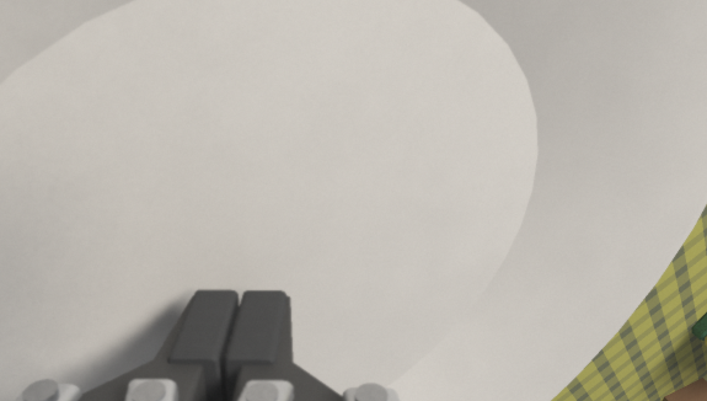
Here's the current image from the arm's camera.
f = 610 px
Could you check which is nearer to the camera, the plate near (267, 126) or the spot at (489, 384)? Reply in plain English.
Out of the plate near (267, 126) and the spot at (489, 384), closest to the camera is the plate near (267, 126).

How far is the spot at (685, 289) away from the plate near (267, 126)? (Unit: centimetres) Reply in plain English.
The actual distance between the spot at (685, 289) and the plate near (267, 126) is close to 20.4 cm.

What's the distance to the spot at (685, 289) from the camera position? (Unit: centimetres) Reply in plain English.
Seen from the camera, the spot at (685, 289) lies at a depth of 24.1 cm.

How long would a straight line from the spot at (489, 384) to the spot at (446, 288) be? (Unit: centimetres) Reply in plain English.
A straight line from the spot at (489, 384) to the spot at (446, 288) would be 4.5 cm long.

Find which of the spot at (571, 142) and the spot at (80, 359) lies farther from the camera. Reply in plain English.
Seen from the camera, of the spot at (571, 142) and the spot at (80, 359) the further one is the spot at (571, 142).

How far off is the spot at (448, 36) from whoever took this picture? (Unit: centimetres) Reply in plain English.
The spot at (448, 36) is at a depth of 10.8 cm.

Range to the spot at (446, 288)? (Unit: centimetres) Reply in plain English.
The spot at (446, 288) is at a depth of 15.8 cm.

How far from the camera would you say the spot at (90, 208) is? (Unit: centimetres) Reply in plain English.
From the viewpoint of this photo, the spot at (90, 208) is 9.7 cm away.

